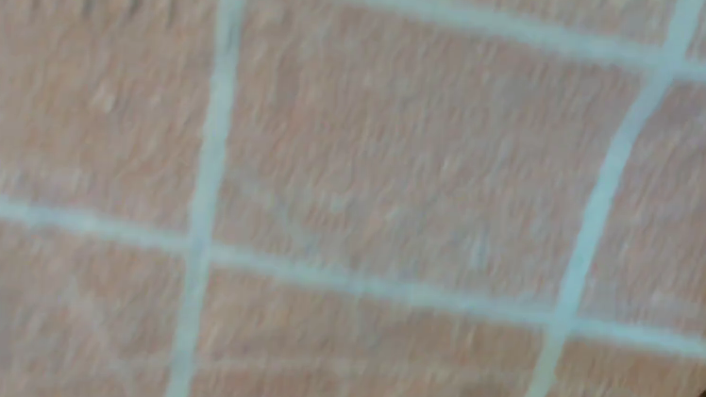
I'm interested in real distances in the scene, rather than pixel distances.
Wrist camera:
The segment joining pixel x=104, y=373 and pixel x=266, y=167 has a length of 3.7 centimeters.
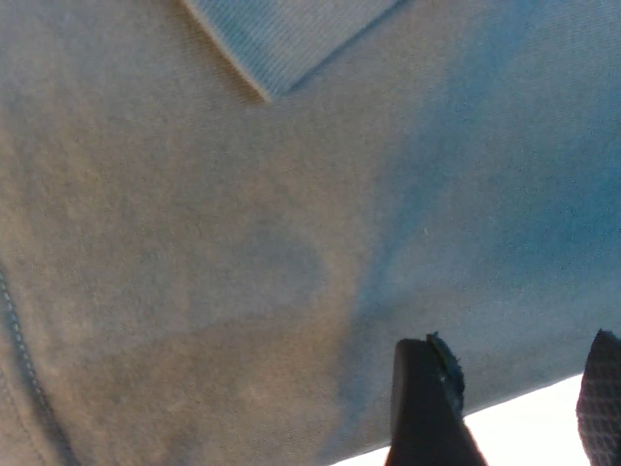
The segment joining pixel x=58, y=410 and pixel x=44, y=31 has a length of 9.0 centimeters.
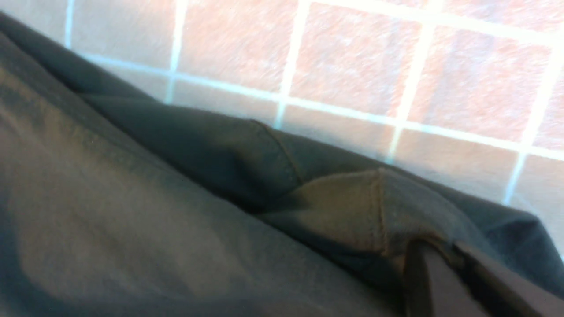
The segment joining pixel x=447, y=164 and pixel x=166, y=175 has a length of 10.9 centimeters.
